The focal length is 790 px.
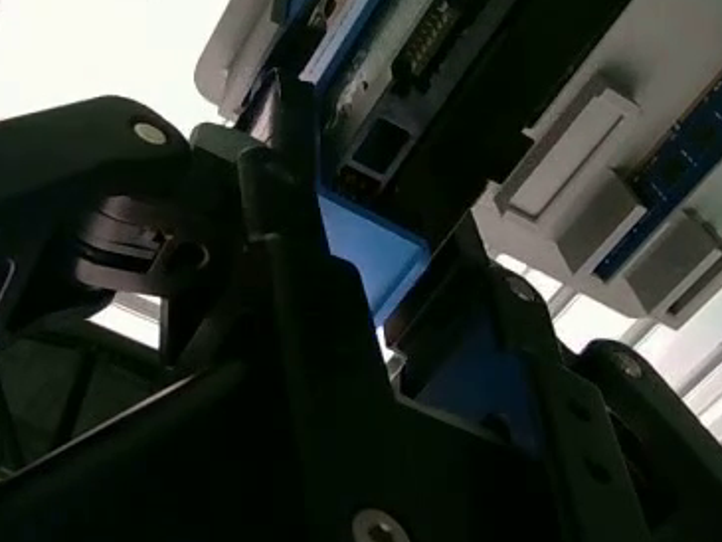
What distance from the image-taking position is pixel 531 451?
0.093 metres

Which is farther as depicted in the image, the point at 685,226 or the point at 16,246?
the point at 685,226

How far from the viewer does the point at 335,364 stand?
0.263ft

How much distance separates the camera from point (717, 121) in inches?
10.45

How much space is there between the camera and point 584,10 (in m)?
0.108

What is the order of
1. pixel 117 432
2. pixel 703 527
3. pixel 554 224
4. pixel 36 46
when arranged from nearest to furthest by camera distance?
pixel 117 432
pixel 703 527
pixel 36 46
pixel 554 224

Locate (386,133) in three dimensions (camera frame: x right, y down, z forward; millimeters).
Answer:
(4, -21, 121)

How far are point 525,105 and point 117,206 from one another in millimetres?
60

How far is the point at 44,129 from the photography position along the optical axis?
0.093 meters

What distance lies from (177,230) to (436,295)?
0.049 metres

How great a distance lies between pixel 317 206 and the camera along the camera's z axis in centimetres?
10.9

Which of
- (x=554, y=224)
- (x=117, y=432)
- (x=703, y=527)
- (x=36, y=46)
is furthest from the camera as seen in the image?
(x=554, y=224)

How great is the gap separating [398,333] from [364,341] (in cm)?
5.2

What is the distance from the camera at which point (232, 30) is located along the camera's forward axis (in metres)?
0.255

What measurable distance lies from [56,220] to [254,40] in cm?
16.6

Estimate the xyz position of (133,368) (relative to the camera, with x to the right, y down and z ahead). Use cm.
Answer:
(-39.7, 17.0, 136.1)

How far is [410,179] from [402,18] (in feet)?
0.087

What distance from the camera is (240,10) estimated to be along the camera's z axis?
0.827 ft

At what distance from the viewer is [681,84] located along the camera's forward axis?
0.273 m

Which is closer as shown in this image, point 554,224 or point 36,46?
point 36,46

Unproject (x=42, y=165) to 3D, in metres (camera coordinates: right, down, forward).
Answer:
(-0.037, -0.012, 0.088)

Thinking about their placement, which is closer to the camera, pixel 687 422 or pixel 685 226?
pixel 687 422

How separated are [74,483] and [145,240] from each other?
0.044m
